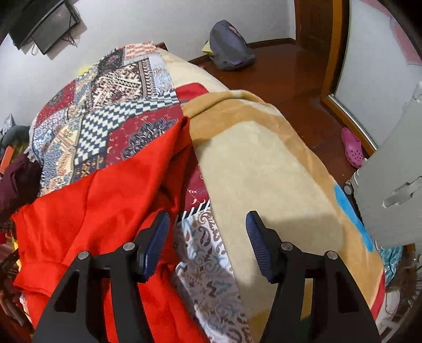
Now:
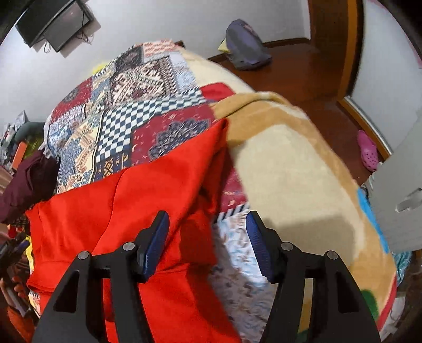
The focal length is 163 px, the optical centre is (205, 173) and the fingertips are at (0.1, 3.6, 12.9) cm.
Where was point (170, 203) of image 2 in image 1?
[135, 203]
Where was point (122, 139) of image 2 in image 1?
[99, 141]
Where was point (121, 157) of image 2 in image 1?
[96, 159]
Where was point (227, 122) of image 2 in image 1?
[188, 120]
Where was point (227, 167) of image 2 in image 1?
[191, 165]
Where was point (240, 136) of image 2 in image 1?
[206, 134]
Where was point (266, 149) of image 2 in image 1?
[233, 146]
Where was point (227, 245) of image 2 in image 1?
[189, 244]
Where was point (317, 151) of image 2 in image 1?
[288, 147]
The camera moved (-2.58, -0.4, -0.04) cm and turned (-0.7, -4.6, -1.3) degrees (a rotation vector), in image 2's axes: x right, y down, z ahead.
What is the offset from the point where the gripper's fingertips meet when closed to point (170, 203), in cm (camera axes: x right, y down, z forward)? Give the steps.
Same point in image 1: (135, 203)
Lens distortion: too large to triangulate
Depth by eye ~ 15.8 cm
Right of the camera = (x - centre x) * depth / focal length = (170 - 205) * 15.8 / 163 = -3.4 cm
Down from the camera = (y - centre y) * depth / focal length = (203 - 173) * 15.8 / 163 = 2.9 cm
Offset = (right, down, depth) - fingertips = (-3.4, 2.9, 15.8) - (0.1, 3.6, 12.9) = (-3.5, -0.7, 2.9) cm
If I closed now, would that point be between the fingertips? no
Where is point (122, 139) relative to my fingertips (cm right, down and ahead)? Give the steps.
Same point in image 1: (99, 141)
Lens distortion: too large to triangulate
Depth by eye ~ 29.3 cm
Right of the camera ~ -16.8 cm
Down from the camera ~ -7.0 cm
Offset = (right, down, depth) - fingertips = (-16.8, -7.0, 29.3) - (0.1, 3.6, 12.9) = (-16.9, -10.6, 16.4) cm
If I closed now, would that point be between the fingertips? no
